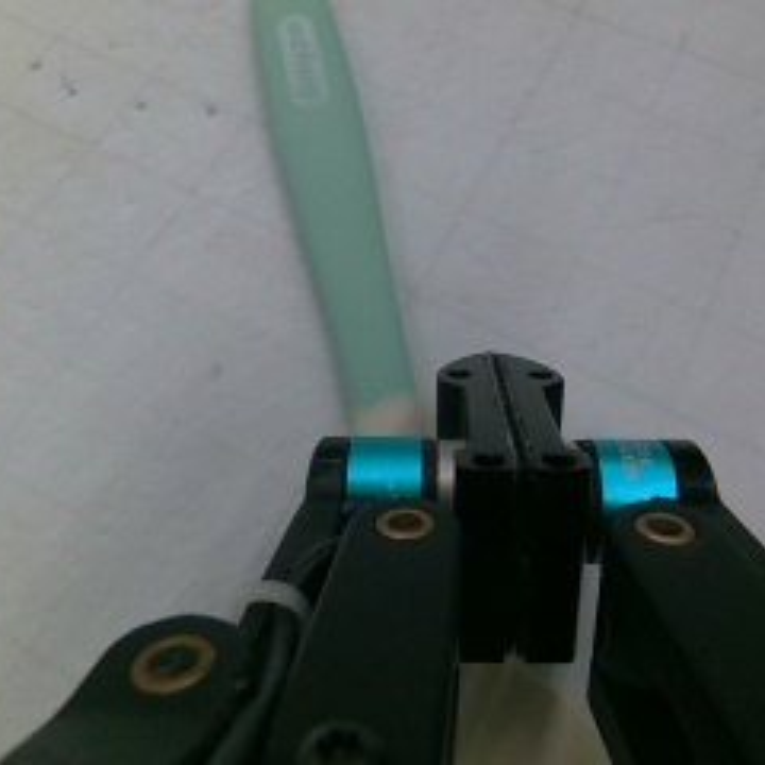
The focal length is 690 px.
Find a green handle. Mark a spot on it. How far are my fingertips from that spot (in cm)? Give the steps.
Where the fingertips would meet: pixel (486, 428), depth: about 11.4 cm
Green handle: pixel (310, 103), depth: about 14.1 cm
Forward = object depth - fingertip depth = 14.1 - 11.4 = 2.7 cm
Right of the fingertips: about -3.3 cm
Down from the fingertips: about -6.4 cm
Straight-line distance = sqrt(forward^2 + right^2 + down^2) = sqrt(2.7^2 + (-3.3)^2 + (-6.4)^2) = 7.7 cm
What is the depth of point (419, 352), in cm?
12.1
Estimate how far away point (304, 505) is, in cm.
7.8
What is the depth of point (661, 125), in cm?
14.1
